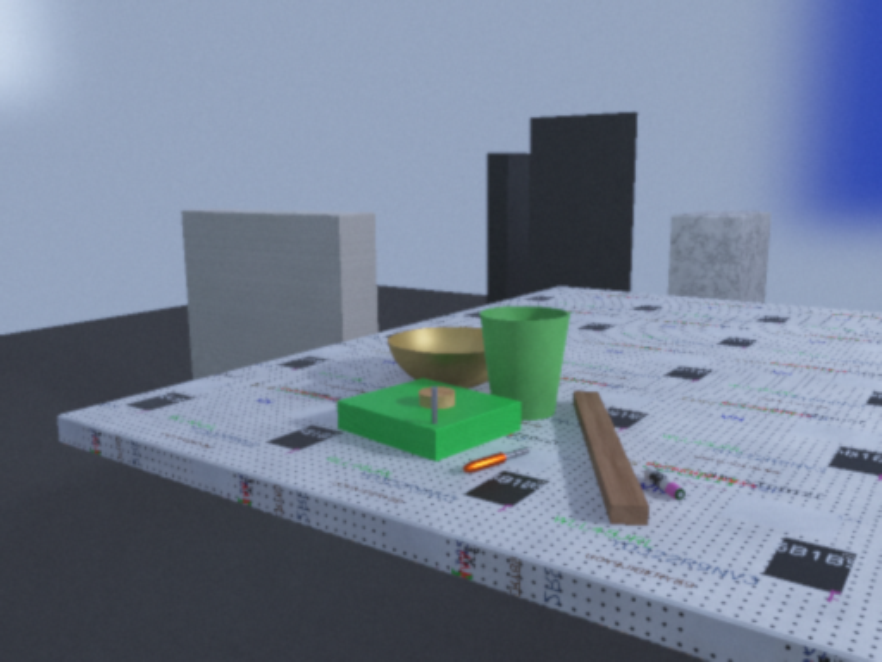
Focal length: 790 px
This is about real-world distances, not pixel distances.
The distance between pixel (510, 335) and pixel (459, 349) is 233mm.
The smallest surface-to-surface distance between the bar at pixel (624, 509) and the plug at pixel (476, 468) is 51mm.
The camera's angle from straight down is 79°.
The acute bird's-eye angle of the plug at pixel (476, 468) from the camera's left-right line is 39°.
